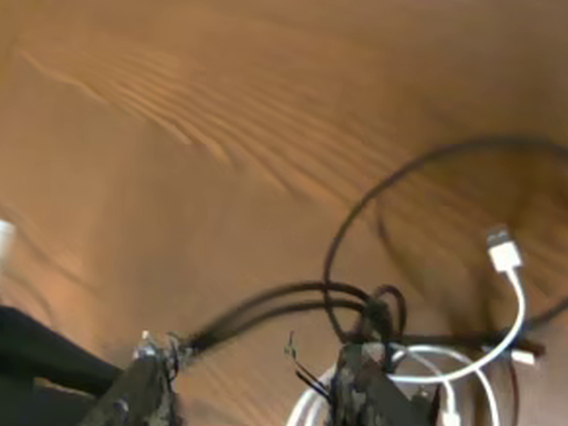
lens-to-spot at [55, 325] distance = 68 centimeters
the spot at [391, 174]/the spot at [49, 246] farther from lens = the spot at [49, 246]
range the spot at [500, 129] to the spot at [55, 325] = 50 centimeters
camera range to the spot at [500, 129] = 46 centimeters
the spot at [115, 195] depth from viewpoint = 68 centimeters
